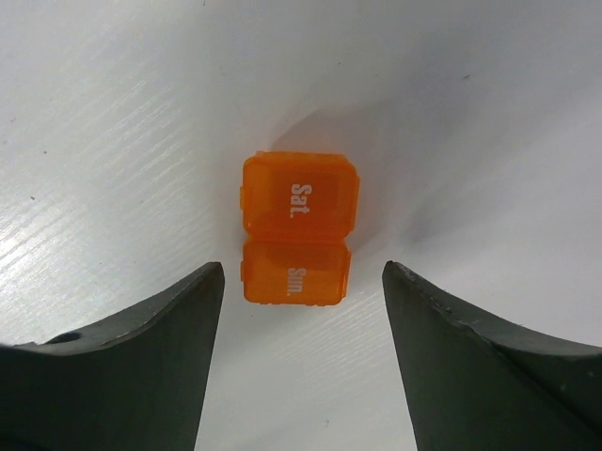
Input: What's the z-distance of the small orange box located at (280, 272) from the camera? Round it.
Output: Roughly 5 inches from the viewpoint.
